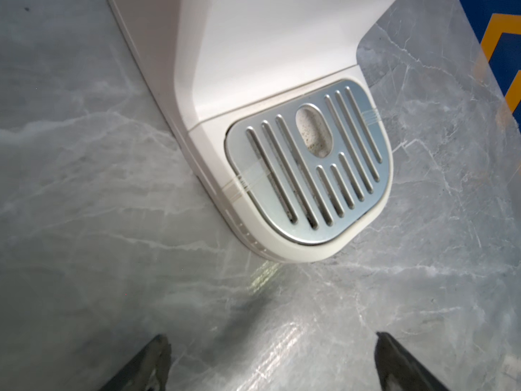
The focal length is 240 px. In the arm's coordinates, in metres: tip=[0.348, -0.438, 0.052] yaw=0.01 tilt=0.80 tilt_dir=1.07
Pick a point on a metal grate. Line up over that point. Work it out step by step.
Metal grate: at (311, 194)
Where the gripper would land: (246, 328)
Gap right in the image ~ 0.027 m
Gap up in the image ~ 0.064 m
Image right, in the arm's axes = (cos(yaw), sin(yaw)) = (cos(0.01), sin(0.01)) = (1.000, 0.010)
Image up, in the arm's axes = (-sin(yaw), cos(yaw)) = (-0.010, 1.000)
Move = gap right * image right + gap up * image up = 0.027 * (1.000, 0.010) + 0.064 * (-0.010, 1.000) = (0.026, 0.064) m
Target = tip + move = (0.348, -0.438) + (0.026, 0.064) = (0.374, -0.374) m
Length of the move = sqrt(0.026**2 + 0.064**2) = 0.069 m
Already lined up (within 0.02 m)? 0.069 >= 0.02, so no
